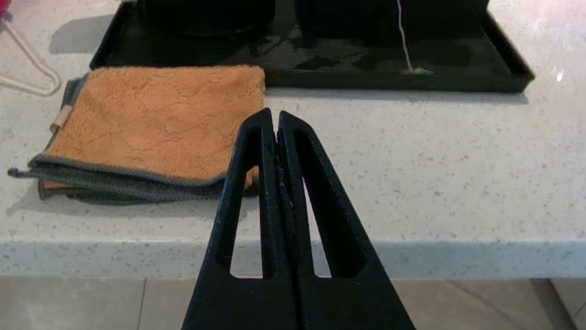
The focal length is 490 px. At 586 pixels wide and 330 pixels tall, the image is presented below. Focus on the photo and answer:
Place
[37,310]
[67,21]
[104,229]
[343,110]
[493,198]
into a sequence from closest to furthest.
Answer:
[104,229] < [493,198] < [343,110] < [67,21] < [37,310]

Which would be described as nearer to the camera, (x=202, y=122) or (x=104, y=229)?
(x=104, y=229)

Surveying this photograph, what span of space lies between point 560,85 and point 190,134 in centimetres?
31.7

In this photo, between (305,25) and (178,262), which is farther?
(305,25)

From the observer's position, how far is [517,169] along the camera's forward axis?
35.6 cm

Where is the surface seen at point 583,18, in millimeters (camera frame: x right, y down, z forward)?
(294, -151, 527)

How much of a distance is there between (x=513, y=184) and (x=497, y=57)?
0.509ft

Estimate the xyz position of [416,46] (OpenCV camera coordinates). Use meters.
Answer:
(0.111, -0.108, 0.456)

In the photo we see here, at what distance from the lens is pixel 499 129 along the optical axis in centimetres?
38.5

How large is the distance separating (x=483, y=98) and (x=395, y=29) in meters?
0.113

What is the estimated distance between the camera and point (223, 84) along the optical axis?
360 mm

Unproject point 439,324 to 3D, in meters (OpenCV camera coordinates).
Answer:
(0.332, 0.368, 1.170)

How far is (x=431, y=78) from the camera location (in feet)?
1.335

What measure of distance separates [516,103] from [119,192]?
1.039 feet

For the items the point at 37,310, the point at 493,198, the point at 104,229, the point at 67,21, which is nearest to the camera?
the point at 104,229

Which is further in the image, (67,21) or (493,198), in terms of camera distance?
(67,21)

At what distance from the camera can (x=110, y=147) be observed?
30.7 centimetres

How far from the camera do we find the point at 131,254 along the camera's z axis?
0.288m

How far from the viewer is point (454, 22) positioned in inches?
18.81

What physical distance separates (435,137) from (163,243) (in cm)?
21.3

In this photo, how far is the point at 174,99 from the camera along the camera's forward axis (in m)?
0.348

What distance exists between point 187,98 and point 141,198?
0.091 metres

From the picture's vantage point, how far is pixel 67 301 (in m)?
1.097
